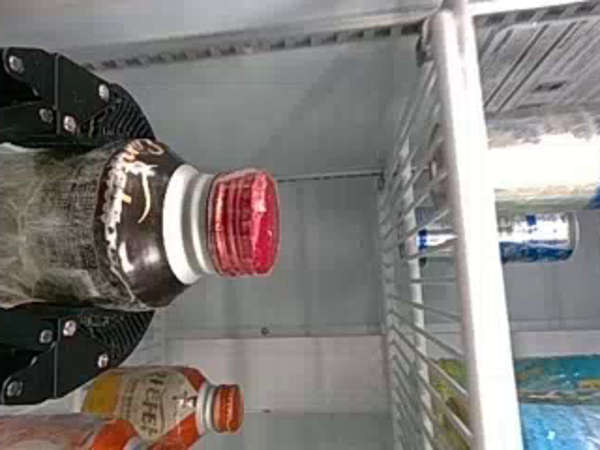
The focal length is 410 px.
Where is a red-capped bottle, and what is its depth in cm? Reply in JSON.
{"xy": [100, 227], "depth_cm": 12.9}
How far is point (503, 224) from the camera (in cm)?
32.7
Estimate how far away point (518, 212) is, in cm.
20.3
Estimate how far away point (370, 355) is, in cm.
47.2
